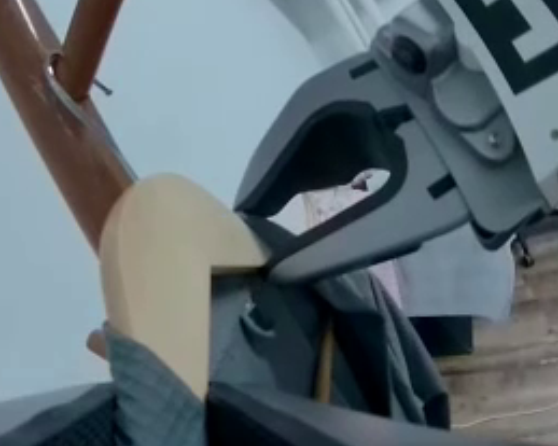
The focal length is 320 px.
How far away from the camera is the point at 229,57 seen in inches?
40.43

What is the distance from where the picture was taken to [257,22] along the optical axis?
1352mm

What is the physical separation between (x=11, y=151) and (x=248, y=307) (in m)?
0.47

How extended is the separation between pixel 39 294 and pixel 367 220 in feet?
1.42

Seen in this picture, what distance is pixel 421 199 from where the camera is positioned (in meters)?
0.15

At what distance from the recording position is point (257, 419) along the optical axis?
7.4cm

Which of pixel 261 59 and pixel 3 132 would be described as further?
pixel 261 59

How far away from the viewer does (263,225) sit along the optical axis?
17.5 centimetres

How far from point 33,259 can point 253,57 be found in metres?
1.10

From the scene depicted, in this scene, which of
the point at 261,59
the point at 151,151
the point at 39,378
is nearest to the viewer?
the point at 39,378

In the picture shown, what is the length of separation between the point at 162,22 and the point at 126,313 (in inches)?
37.32

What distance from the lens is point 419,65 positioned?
144mm

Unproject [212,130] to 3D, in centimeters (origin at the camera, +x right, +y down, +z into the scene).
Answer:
(-16.6, -24.6, 83.1)

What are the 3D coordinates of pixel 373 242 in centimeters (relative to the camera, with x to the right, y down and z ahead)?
(4.1, 0.8, 14.9)

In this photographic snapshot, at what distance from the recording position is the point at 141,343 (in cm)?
8.4

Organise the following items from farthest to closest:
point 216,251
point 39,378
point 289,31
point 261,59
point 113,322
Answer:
point 289,31, point 261,59, point 39,378, point 216,251, point 113,322

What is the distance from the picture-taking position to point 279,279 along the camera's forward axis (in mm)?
145

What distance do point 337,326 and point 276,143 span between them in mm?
98

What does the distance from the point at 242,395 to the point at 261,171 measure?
0.12 metres

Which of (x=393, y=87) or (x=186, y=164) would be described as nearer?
(x=393, y=87)

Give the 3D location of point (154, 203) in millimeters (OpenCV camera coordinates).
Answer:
(-43, -7, 108)

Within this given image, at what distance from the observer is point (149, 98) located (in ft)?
2.18

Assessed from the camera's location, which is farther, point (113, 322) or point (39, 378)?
point (39, 378)
